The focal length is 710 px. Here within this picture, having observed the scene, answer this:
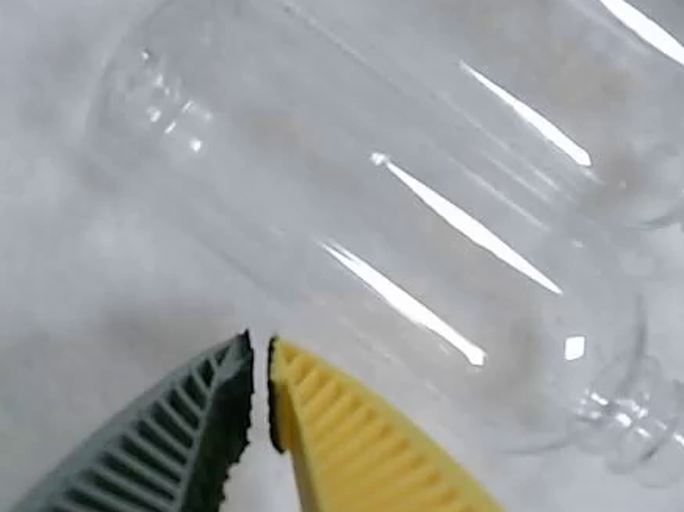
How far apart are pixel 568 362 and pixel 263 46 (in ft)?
0.332

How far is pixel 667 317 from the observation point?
6.42 inches

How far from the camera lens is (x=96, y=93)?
16.2 centimetres

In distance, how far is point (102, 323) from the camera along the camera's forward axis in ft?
0.494

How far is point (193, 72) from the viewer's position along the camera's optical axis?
0.163m

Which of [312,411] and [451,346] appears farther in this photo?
[451,346]

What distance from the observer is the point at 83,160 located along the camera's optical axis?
157 mm

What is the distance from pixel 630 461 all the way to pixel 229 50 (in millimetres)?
129

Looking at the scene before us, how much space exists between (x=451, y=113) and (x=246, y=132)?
4.9 centimetres

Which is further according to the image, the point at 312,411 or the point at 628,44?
the point at 628,44

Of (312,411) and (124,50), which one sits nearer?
(312,411)

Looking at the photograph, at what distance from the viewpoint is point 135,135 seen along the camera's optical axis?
0.159 m

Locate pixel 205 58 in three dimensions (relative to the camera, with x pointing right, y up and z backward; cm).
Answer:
(-3.2, 4.6, -16.4)

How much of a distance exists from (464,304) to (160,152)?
7.7cm

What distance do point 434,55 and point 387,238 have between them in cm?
4.7

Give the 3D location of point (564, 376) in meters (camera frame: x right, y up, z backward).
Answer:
(0.049, -0.027, -0.161)

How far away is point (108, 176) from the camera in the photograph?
0.514 ft

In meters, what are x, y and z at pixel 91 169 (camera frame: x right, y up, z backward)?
(-0.057, 0.019, -0.157)

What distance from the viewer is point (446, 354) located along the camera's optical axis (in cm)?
15.8

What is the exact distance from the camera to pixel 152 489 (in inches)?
3.66
